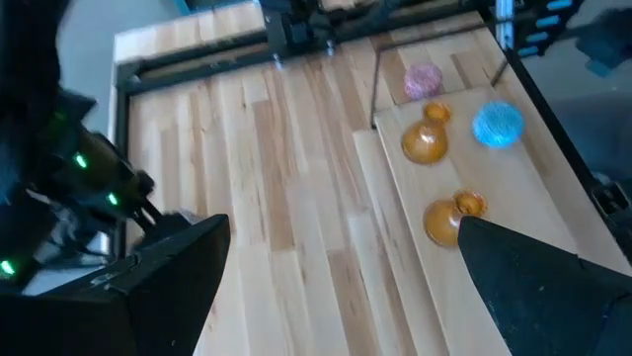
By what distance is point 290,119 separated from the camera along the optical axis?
0.59 metres

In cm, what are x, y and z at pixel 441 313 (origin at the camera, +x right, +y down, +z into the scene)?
(15.5, 16.8, 39.9)

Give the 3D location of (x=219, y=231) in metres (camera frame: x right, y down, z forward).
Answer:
(-0.030, 0.016, 0.098)

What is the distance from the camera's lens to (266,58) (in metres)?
0.65

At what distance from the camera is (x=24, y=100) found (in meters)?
0.19

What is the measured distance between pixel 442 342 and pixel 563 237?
0.21 metres

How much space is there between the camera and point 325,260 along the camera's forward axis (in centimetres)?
48.3

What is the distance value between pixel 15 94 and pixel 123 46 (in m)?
0.64

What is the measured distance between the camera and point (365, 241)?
48.8 centimetres

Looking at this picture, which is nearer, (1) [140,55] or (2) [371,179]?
(2) [371,179]

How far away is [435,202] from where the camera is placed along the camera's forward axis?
1.452ft

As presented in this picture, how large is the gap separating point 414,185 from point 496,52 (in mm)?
345

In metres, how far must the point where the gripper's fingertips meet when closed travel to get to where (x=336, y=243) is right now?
0.39

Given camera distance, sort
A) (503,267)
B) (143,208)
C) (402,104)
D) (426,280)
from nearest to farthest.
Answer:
(503,267) < (143,208) < (426,280) < (402,104)

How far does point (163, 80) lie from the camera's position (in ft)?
2.11

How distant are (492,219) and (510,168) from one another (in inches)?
3.35

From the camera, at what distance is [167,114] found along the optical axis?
0.62 m

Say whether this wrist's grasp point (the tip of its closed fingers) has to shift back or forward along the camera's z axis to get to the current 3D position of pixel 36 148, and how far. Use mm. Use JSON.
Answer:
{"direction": "forward", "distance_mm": 93}

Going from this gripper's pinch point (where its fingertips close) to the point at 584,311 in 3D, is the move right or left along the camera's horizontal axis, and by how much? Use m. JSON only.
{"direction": "right", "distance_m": 0.043}

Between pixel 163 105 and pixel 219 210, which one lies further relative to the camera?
pixel 163 105

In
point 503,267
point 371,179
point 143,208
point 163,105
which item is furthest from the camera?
point 163,105

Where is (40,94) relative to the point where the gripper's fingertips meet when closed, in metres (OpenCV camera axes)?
(-0.183, -0.073, 0.088)

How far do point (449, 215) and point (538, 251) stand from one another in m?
0.34

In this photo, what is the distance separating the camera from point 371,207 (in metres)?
0.51

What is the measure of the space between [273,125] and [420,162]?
271mm

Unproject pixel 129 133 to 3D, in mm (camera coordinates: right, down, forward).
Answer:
(-364, -89, 614)

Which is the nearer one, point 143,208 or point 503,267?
point 503,267
